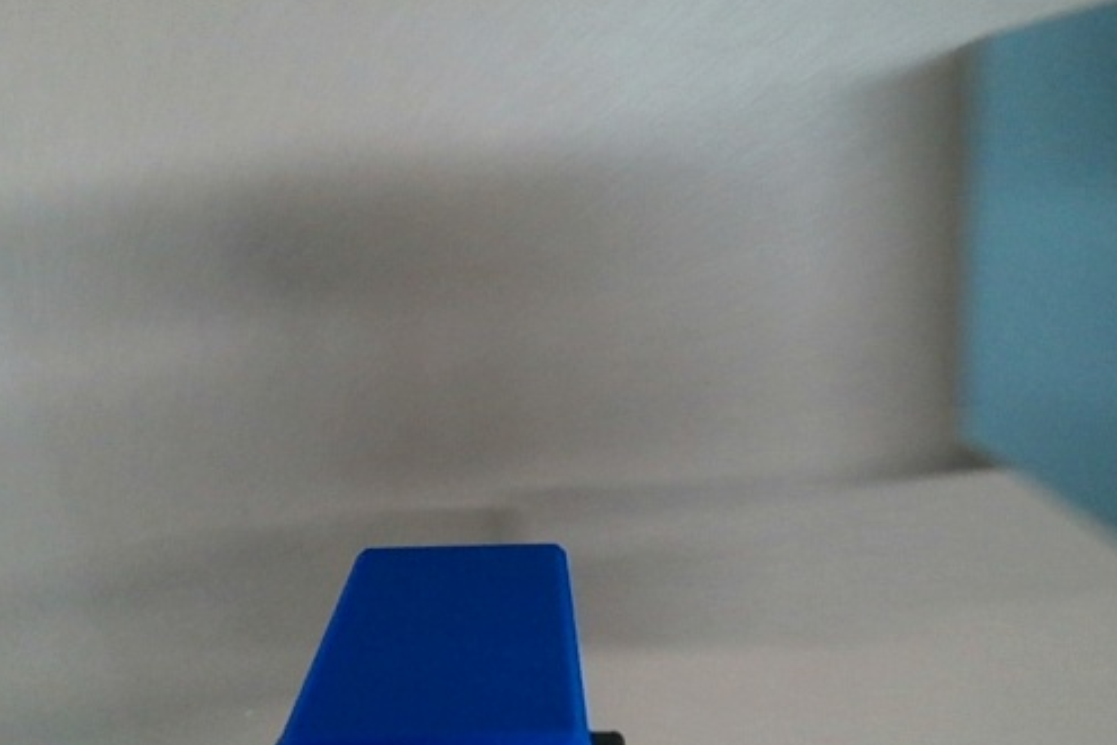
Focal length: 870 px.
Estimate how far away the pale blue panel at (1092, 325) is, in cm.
14.6
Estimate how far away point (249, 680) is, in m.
0.239
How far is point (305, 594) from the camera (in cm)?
23.1
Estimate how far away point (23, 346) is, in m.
0.212
